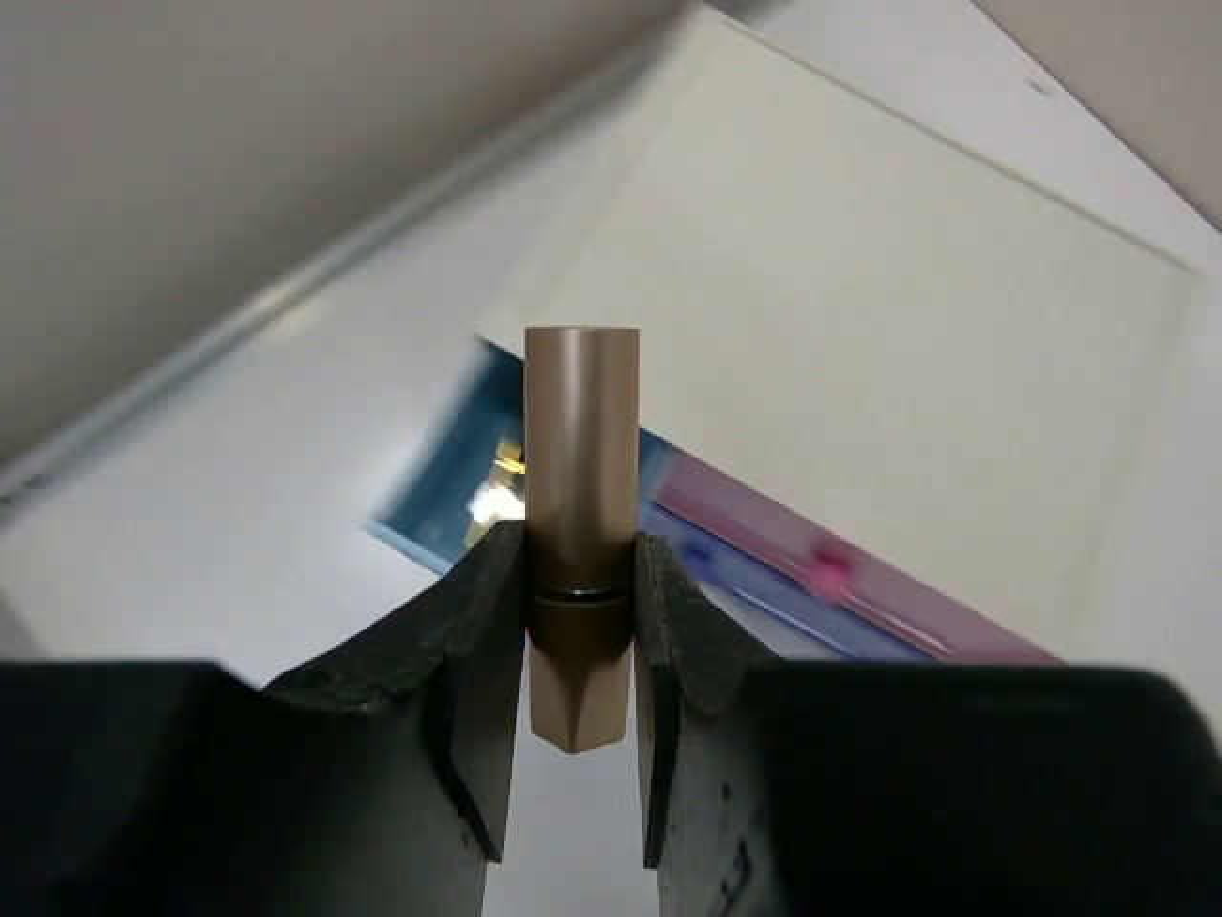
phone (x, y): not visible
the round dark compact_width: not in the image
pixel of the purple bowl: not found
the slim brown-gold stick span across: 0.020 meters
